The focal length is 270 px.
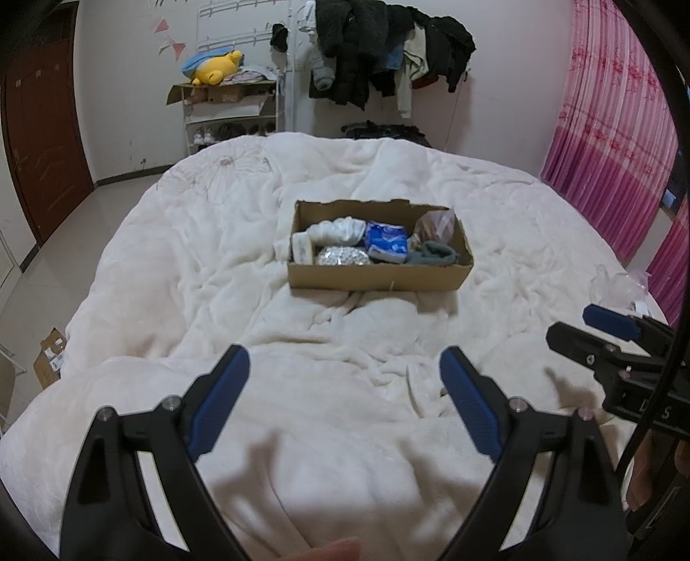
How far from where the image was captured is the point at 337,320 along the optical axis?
1.050 ft

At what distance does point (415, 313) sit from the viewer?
33.2cm

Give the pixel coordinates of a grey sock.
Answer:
(433,255)

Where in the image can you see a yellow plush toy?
(215, 71)

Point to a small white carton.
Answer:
[301,248]

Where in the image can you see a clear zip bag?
(436,225)

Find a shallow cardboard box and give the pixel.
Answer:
(380, 276)

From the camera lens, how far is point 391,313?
1.071ft

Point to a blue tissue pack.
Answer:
[387,240]
